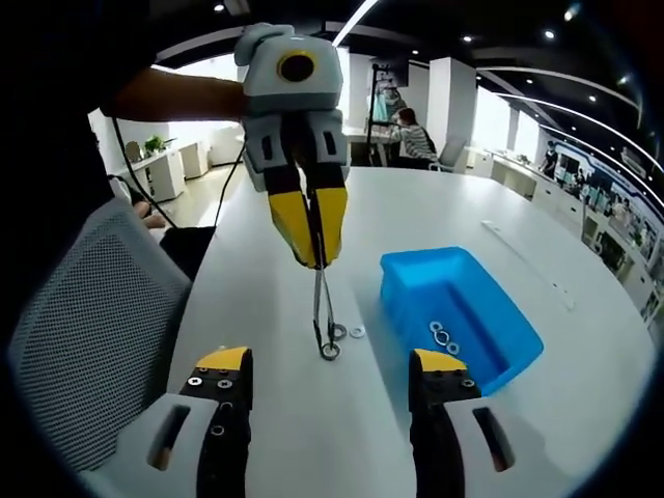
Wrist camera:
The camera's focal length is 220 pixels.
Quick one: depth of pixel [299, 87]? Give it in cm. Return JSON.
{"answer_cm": 11.4}
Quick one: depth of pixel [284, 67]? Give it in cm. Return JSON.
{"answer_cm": 10.2}
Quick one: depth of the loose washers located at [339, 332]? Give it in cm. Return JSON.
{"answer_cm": 20.8}
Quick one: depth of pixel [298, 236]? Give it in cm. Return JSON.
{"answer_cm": 12.8}
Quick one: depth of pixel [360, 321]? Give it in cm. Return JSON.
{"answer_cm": 22.0}
